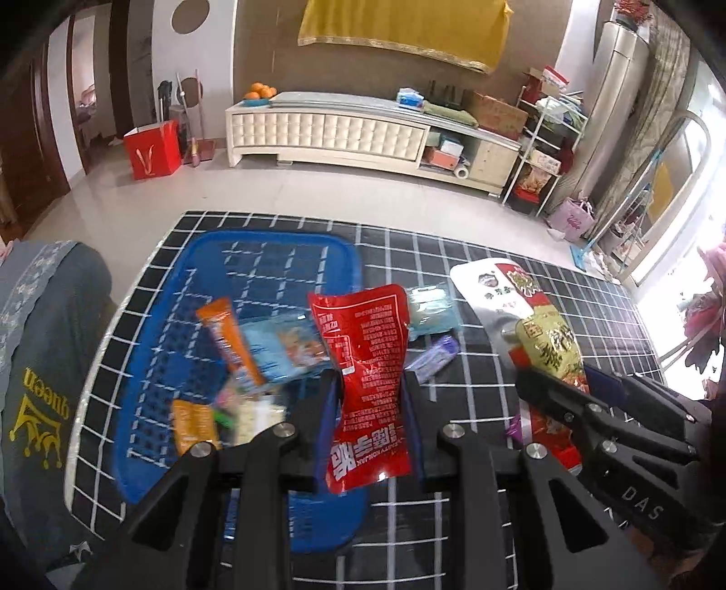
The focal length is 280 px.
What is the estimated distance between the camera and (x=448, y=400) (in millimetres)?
313

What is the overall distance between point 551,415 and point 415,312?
0.248 metres

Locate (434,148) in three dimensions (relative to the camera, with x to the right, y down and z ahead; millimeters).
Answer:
(388, -909, 1406)

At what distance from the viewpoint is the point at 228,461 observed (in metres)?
0.064

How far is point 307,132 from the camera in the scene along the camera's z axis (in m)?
1.300

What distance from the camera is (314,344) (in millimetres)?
280

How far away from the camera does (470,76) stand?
1.215 meters

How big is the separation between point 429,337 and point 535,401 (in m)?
0.247

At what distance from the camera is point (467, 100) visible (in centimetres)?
132.9

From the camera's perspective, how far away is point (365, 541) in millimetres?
202

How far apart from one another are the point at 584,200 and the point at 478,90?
3.350ft

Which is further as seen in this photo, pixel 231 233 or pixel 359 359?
pixel 231 233

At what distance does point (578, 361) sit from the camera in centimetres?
12.7

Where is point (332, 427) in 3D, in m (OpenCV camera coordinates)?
(-0.012, 0.044, 0.093)

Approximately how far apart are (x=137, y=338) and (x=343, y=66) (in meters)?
1.782

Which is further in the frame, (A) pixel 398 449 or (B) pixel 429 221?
(B) pixel 429 221

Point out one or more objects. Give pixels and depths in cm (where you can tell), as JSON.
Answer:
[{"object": "blue basket", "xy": [254, 254]}, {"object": "cream cabinet", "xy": [344, 132], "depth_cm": 130.7}, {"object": "red paper bag", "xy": [151, 149], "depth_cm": 113.7}, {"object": "purple packet", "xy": [430, 358], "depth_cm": 32.2}, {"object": "pale teal packet", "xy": [429, 311], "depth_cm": 34.9}, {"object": "orange wrapper", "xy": [227, 335], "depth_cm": 25.6}]

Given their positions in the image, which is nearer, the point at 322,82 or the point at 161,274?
the point at 161,274
